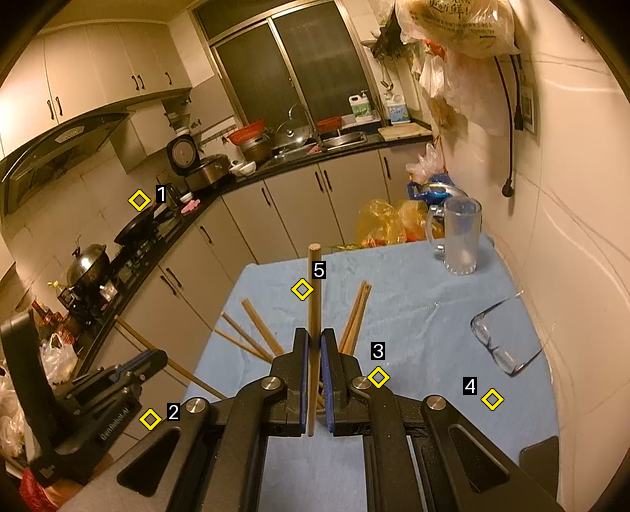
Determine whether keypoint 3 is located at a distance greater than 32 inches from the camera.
no
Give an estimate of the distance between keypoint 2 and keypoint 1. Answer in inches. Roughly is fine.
57 inches
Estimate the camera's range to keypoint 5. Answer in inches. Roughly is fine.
23 inches
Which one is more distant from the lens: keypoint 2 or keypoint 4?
keypoint 2
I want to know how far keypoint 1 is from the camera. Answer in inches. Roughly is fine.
55 inches
